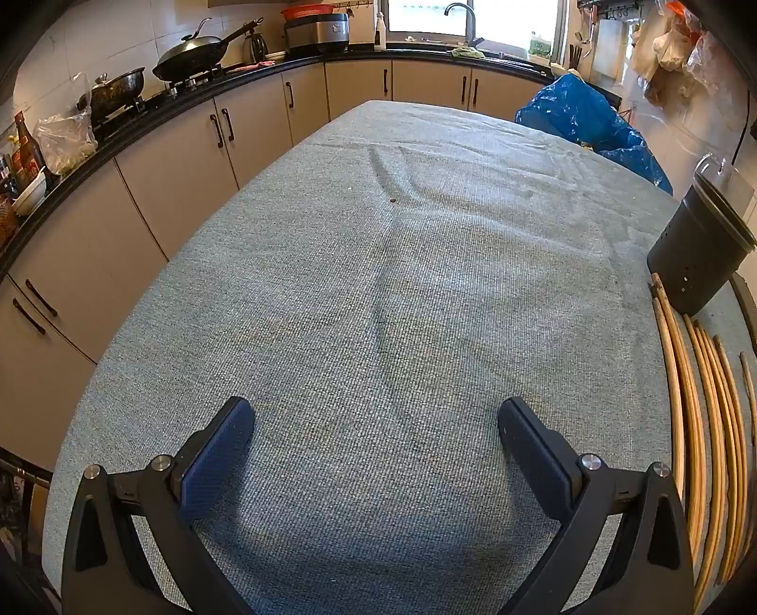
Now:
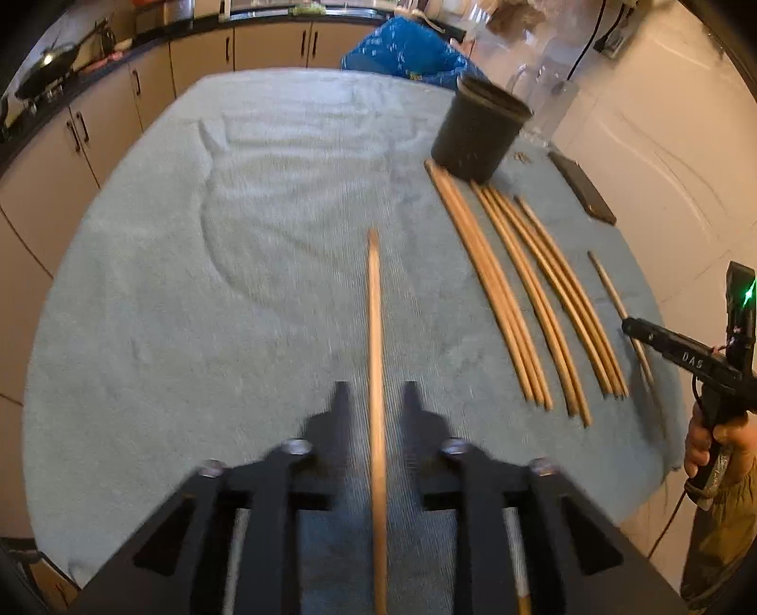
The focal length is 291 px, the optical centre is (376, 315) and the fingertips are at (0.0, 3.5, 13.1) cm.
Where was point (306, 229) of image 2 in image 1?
[535, 376]
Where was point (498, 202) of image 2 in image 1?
[706, 350]
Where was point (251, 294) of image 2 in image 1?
[449, 481]
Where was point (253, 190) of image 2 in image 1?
[459, 280]
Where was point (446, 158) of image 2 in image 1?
[667, 279]
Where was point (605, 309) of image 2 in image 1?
out of view
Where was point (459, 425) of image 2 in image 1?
out of view
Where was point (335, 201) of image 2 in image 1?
[568, 332]
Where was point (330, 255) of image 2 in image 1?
[562, 427]
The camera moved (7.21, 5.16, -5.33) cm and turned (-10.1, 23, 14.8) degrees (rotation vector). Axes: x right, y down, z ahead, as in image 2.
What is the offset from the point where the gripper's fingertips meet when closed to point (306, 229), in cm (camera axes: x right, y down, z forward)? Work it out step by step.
In image 1: (535, 376)
Lens distortion: too large to triangulate
Estimated depth ≈ 19.2 cm
Right of the camera ≈ -4.8 cm
Down from the camera ≈ -5.9 cm
Offset = (right, down, depth) - fingertips = (-4.8, -5.9, 19.2) - (0.0, 3.5, 13.1) = (-4.8, -9.4, 6.1) cm
Would the fingertips close on that exact spot? no
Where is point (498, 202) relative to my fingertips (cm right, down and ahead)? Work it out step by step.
In image 1: (706, 350)
Lens distortion: noticeable, but triangulation still works here
With the camera's turn undone = (706, 350) rotated by (10.1, -23, -14.8) degrees = (512, 245)
Parallax in y = 245 - 202 = 43 px
Pixels from centre = 245 - 315 = -70 px
Depth = (focal length * move down - pixels from centre * move ahead) / parallax = (291 * 5.16 - (-70) * (-5.33)) / 43 = (1501.56 - 373.1) / 43 = 1128.46 / 43 = 26.2 cm
Right of the camera ≈ 12.5 cm
Down from the camera ≈ -11.5 cm
Offset = (right, down, depth) - fingertips = (12.5, -11.5, 26.2) - (0.0, 3.5, 13.1) = (12.5, -15.0, 13.1) cm
Would the fingertips close on that exact spot? no
